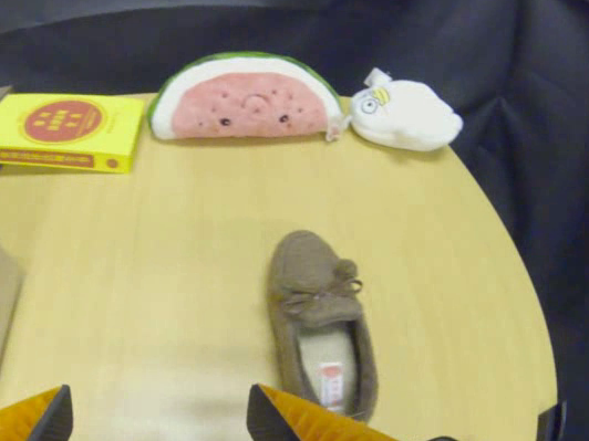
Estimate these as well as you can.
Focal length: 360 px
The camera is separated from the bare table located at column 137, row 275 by 35.2 cm.
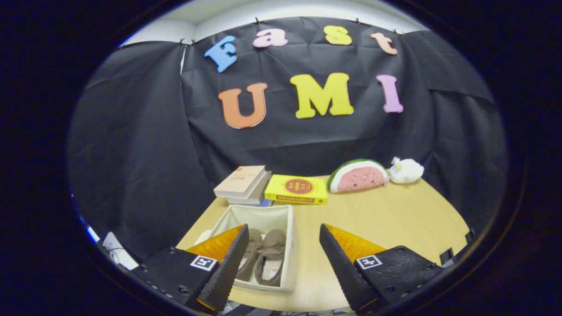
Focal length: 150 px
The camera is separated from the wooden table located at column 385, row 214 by 42.1 cm.
